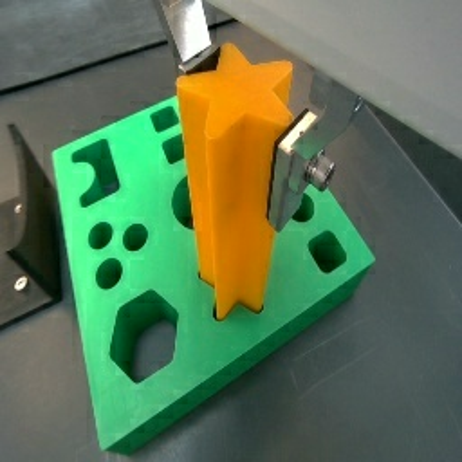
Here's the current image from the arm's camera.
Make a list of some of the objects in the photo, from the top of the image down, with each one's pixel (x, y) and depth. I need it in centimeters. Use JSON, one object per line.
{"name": "green shape sorter block", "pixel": [123, 192], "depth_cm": 26.9}
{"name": "black metal bracket", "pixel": [29, 244], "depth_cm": 24.1}

